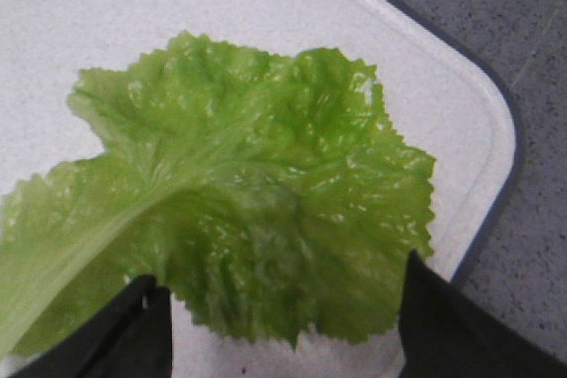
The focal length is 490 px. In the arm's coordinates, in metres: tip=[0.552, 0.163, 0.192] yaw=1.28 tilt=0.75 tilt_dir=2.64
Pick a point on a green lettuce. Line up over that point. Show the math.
Green lettuce: pixel (256, 180)
Where the gripper would land: (259, 323)
Offset right in the image ≈ -0.003 m
Offset up in the image ≈ 0.044 m
Image right, in the arm's axes = (cos(yaw), sin(yaw)) = (cos(1.28), sin(1.28)) = (0.287, 0.958)
Image up, in the arm's axes = (-sin(yaw), cos(yaw)) = (-0.958, 0.287)
Move = offset right * image right + offset up * image up = -0.003 * (0.287, 0.958) + 0.044 * (-0.958, 0.287) = (-0.043, 0.010) m
New position = tip + move = (0.552, 0.163) + (-0.043, 0.010) = (0.509, 0.173) m
Distance to move = sqrt((-0.043)^2 + 0.010^2) = 0.044 m
Lined up before the move (within 0.02 m)? 0.044 >= 0.02, so no
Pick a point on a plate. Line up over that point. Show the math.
Plate: pixel (49, 13)
Where the gripper would land: (259, 323)
Offset right in the image ≈ -0.080 m
Offset up in the image ≈ 0.115 m
Image right, in the arm's axes = (cos(yaw), sin(yaw)) = (cos(1.28), sin(1.28)) = (0.287, 0.958)
Image up, in the arm's axes = (-sin(yaw), cos(yaw)) = (-0.958, 0.287)
Move = offset right * image right + offset up * image up = -0.080 * (0.287, 0.958) + 0.115 * (-0.958, 0.287) = (-0.133, -0.044) m
New position = tip + move = (0.552, 0.163) + (-0.133, -0.044) = (0.419, 0.119) m
Distance to move = sqrt((-0.133)^2 + (-0.044)^2) = 0.140 m
Lined up before the move (within 0.02 m)? 0.140 >= 0.02, so no
